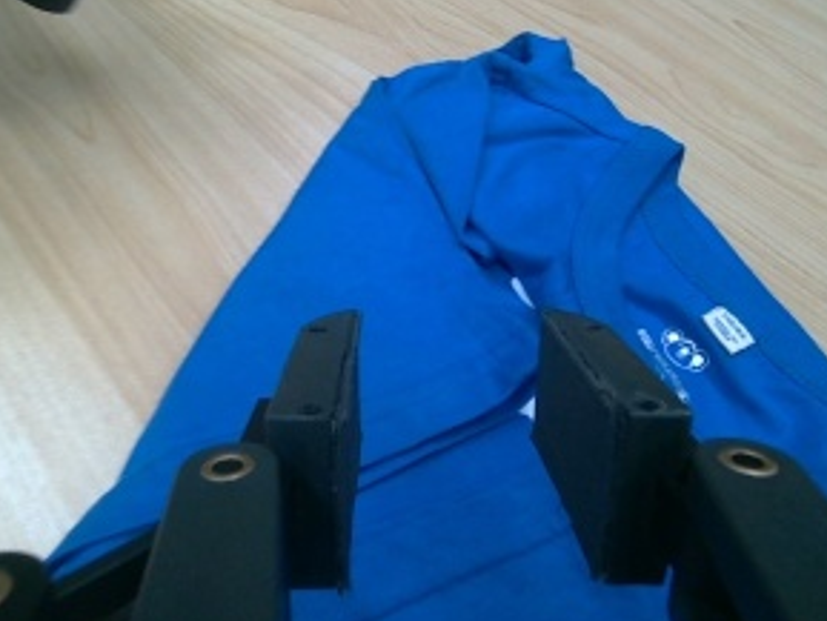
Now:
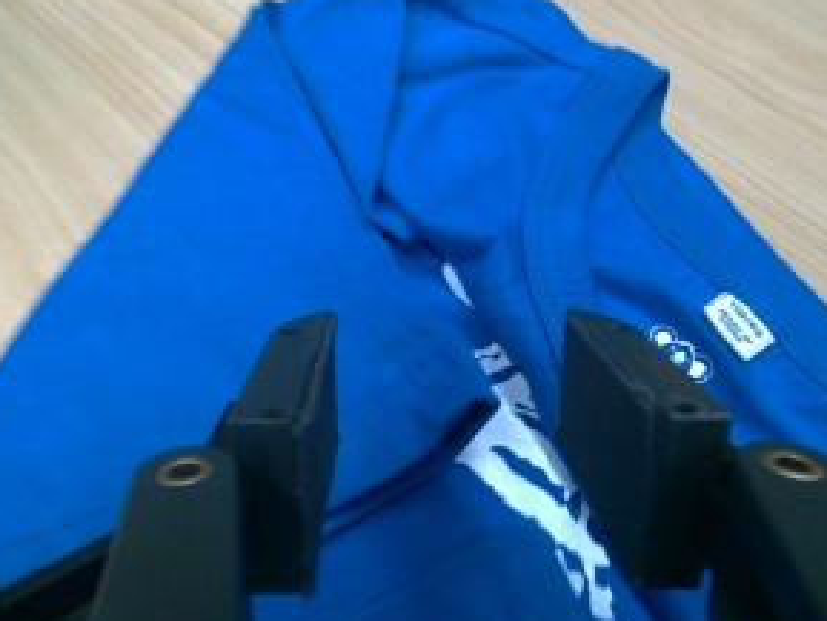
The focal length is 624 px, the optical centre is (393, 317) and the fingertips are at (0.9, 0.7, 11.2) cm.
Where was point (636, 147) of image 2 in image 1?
[658, 199]
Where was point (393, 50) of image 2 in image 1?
[478, 119]
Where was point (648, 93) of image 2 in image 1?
[668, 160]
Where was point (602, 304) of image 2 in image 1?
[627, 310]
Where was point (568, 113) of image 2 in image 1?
[607, 172]
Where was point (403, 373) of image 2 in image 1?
[485, 348]
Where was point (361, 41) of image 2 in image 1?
[454, 112]
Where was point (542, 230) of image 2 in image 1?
[586, 255]
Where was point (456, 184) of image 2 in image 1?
[526, 219]
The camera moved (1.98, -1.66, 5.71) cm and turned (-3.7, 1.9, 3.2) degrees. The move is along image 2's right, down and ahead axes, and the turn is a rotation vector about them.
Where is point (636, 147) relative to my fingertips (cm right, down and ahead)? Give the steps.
Same point in image 1: (658, 199)
Lens distortion: small
With the camera's turn undone = (658, 199) rotated by (3.7, -1.9, -3.2) degrees = (630, 144)
Shift in x = 630 − 636 = -6 px, too small to triangulate
Estimated depth ≈ 17.1 cm
Right of the camera = (x − centre x) × depth ÷ focal length = (636 − 393) × 17.1 ÷ 624 = 6.7 cm
Down from the camera = (y − centre y) × depth ÷ focal length = (147 − 317) × 17.1 ÷ 624 = -4.7 cm
From the fingertips = (right, down, depth) − fingertips = (6.7, -4.7, 17.1) − (0.9, 0.7, 11.2) = (5.8, -5.4, 5.9) cm
Between the fingers? no
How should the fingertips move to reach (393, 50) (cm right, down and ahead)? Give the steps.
Same point in image 1: (478, 119)
Lens distortion: small
With the camera's turn undone = (478, 119) rotated by (3.7, -1.9, -3.2) degrees = (446, 71)
Shift in x = 446 − 393 = 53 px
Pixels from centre = 446 − 393 = 53 px
Depth = (focal length × move right − pixels from centre × move ahead) ÷ shift = (624 × 1.98 − 53 × 5.71) ÷ 53 = (1235.52 − 302.63) ÷ 53 = 932.89 ÷ 53 = 17.6 cm
Right of the camera = (x − centre x) × depth ÷ focal length = (393 − 393) × 17.6 ÷ 624 = 0.0 cm
Down from the camera = (y − centre y) × depth ÷ focal length = (50 − 317) × 17.6 ÷ 624 = -7.5 cm
From the fingertips = (right, down, depth) − fingertips = (0.0, -7.5, 17.6) − (0.9, 0.7, 11.2) = (-0.9, -8.2, 6.4) cm
Between the fingers? no
